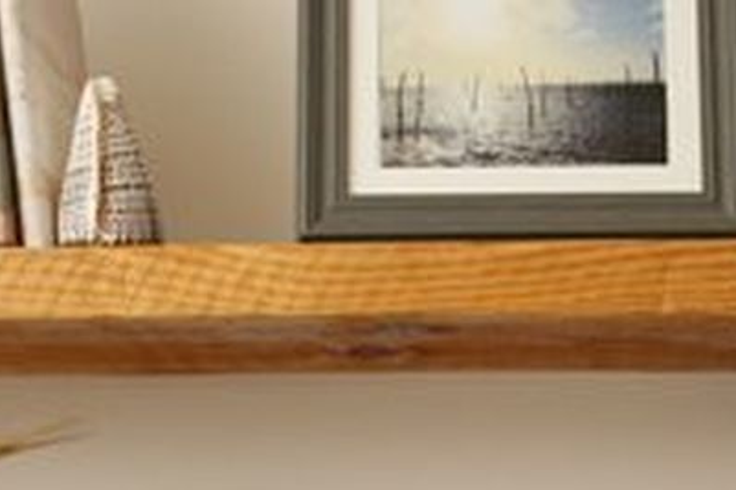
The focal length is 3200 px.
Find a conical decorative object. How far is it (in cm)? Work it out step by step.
Location: (107, 177)
Edges: (100, 79), (111, 245)
Size in pixels = sqrt((111 - 100)^2 + (245 - 79)^2) = 166 px
Real size ≈ 8.0 cm
Distance from the camera = focal length * real size / size in pixels = 3200 * 8.0 / 166 = 154.2 cm
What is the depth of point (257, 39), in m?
1.763
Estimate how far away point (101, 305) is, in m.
1.510
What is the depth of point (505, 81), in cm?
157.6
